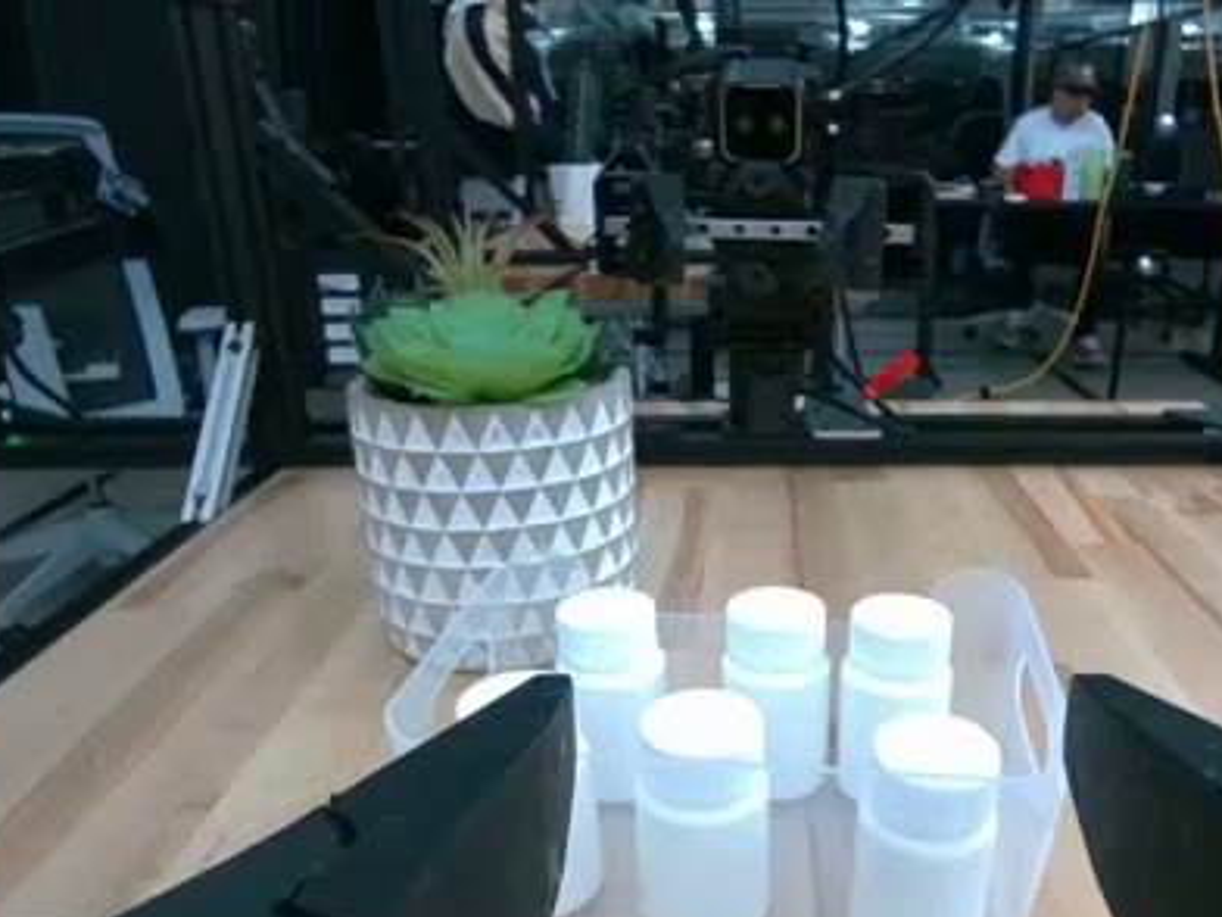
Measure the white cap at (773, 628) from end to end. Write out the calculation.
Actual size ≈ 3.2 cm
Edge pixels: (727, 628), (824, 628)
Size in the image = 824 − 727 = 97 px
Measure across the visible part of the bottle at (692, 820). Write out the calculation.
Actual size ≈ 3.4 cm
Edge pixels: (637, 820), (768, 820)
Size in the image = 768 − 637 = 131 px
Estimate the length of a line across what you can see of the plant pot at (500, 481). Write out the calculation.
Actual size ≈ 12.2 cm
Edge pixels: (369, 524), (637, 517)
Size in the image = √((637 − 369)² + (524 − 517)²) = 268 px
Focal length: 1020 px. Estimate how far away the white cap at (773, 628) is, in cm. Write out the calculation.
Distance = focal length × actual size ÷ size in the image = 1020 × 3.2 ÷ 97 = 33.6 cm
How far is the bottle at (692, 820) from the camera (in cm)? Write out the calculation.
Distance = focal length × actual size ÷ size in the image = 1020 × 3.4 ÷ 131 = 26.5 cm
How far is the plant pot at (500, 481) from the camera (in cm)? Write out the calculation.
Distance = focal length × actual size ÷ size in the image = 1020 × 12.2 ÷ 268 = 46.4 cm
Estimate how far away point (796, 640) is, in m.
0.337
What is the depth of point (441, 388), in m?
0.427
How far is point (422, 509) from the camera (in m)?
0.439
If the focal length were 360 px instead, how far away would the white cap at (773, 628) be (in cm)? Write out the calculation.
Distance = focal length × actual size ÷ size in the image = 360 × 3.2 ÷ 97 = 11.9 cm
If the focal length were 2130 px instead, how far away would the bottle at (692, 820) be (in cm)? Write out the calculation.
Distance = focal length × actual size ÷ size in the image = 2130 × 3.4 ÷ 131 = 55.3 cm
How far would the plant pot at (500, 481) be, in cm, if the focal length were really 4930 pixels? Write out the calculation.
Distance = focal length × actual size ÷ size in the image = 4930 × 12.2 ÷ 268 = 224.4 cm
